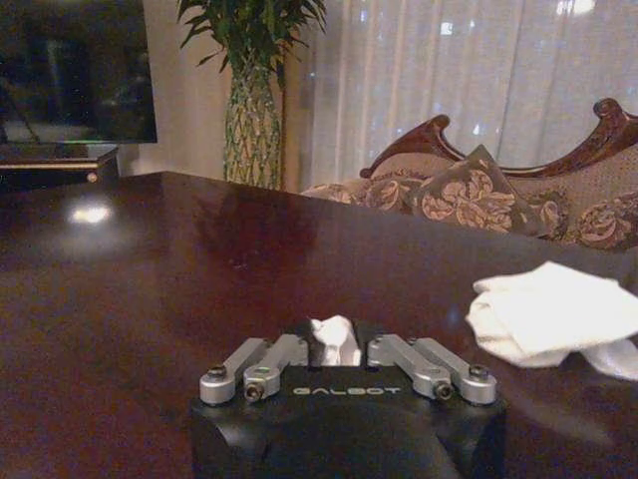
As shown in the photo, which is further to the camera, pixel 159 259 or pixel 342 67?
pixel 342 67

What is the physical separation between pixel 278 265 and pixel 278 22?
1.752m

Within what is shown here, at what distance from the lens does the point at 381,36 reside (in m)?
2.290

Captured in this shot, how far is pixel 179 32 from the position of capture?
8.200 ft

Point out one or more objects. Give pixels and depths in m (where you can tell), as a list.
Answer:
- small paper wad (335,340)
- larger wad (553,312): 0.202 m

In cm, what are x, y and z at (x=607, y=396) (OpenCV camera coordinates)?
(14.3, 7.6, 18.9)

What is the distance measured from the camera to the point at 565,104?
189.1 centimetres

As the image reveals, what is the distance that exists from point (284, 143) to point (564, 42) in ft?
5.486

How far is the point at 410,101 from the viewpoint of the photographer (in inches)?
90.55

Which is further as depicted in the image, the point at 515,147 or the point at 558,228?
the point at 515,147

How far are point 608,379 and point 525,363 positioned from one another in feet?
0.136

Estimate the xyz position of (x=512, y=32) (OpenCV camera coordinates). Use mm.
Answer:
(990, -1048, 1931)

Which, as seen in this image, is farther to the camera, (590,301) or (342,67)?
(342,67)

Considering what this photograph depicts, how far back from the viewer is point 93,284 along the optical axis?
0.288 metres

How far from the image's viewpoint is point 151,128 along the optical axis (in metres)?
2.214

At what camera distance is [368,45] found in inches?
92.32

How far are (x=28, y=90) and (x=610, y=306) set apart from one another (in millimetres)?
2443

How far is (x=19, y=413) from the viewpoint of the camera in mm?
171
